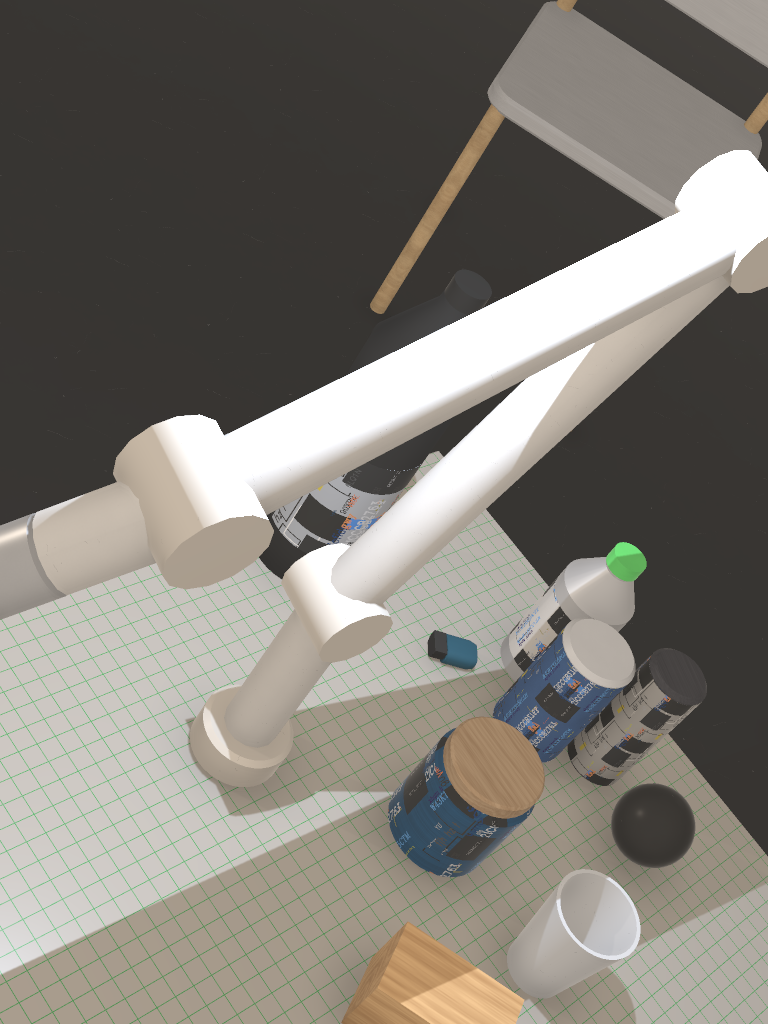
**Can you tell if the bottle near [576, 599] is closer to the camera than the spot at pixel [683, 332]?
(a) Yes
(b) No**
a

**Given 2 meters, is the ball near [653, 825] nearer the camera than that?
(a) No
(b) Yes**
b

**Guess how far the can near [567, 685] is from the lens.
(a) 0.19 meters
(b) 0.64 meters
(c) 1.19 meters
(d) 0.35 meters**
c

